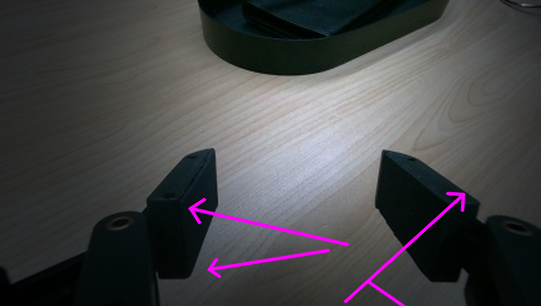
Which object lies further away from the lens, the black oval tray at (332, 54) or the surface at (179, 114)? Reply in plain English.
The black oval tray at (332, 54), it's more distant.
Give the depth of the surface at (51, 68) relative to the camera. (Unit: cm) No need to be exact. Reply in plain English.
Close to 22 cm.
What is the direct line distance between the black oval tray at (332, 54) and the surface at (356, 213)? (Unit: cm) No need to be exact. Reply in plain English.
It's about 13 cm.
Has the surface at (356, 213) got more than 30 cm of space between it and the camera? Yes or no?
No
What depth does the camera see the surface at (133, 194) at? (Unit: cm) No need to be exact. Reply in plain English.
15 cm or so.
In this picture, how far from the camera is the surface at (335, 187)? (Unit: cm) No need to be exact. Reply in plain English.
Approximately 16 cm.
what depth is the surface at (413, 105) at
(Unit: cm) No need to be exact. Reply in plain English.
I'd say 21 cm.
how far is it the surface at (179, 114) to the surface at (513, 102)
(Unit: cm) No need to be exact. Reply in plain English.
I'd say 25 cm.
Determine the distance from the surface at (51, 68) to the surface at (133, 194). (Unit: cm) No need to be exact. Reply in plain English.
Roughly 15 cm in a straight line.
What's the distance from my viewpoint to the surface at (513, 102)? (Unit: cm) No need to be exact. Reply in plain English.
Somewhere near 21 cm.
